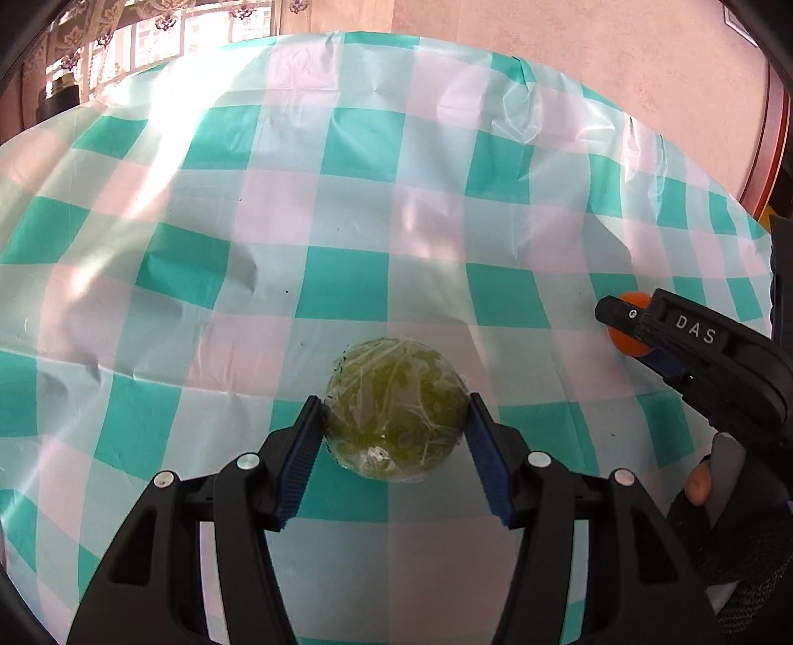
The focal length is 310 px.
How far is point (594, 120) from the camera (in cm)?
18.0
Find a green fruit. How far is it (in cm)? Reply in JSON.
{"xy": [395, 399], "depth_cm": 9.6}
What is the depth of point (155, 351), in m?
0.141
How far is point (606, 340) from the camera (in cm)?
18.9
